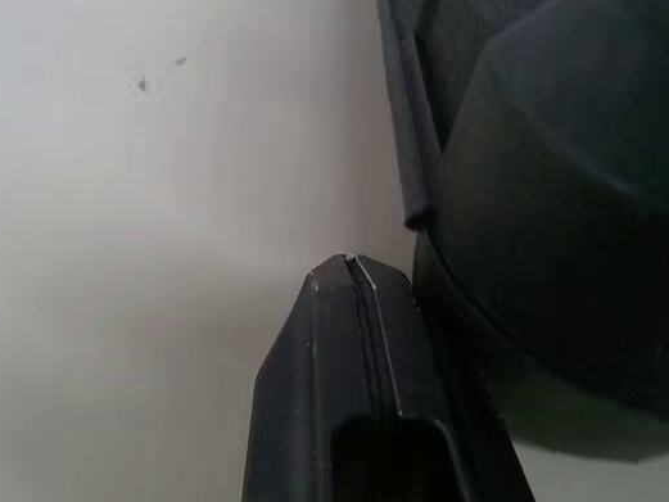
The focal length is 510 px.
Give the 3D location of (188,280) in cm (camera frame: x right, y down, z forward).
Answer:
(-2.9, 0.6, 10.0)

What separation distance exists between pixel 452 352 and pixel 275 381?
0.077 feet

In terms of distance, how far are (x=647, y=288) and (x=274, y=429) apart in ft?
0.154

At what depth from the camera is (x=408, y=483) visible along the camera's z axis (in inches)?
2.41

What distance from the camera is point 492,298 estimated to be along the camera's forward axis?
0.206 feet

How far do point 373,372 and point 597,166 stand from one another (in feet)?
0.116

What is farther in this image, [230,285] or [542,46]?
[230,285]

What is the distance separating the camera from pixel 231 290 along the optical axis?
0.098 m

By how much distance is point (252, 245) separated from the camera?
0.105m

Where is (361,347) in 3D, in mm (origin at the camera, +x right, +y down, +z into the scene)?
(3, 12, 64)

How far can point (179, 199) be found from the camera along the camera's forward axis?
4.43 inches

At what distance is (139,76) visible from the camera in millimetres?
138

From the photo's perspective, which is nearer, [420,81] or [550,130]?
[550,130]

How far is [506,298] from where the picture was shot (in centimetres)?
6.2

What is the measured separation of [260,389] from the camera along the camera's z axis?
63 mm

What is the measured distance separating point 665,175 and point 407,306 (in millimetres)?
34

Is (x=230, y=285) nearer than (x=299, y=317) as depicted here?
No

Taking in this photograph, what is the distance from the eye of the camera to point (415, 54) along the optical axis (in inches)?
3.53

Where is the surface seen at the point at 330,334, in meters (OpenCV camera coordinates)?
(-0.001, 0.011, 0.064)

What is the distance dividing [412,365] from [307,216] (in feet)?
0.170

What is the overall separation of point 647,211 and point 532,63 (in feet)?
0.077
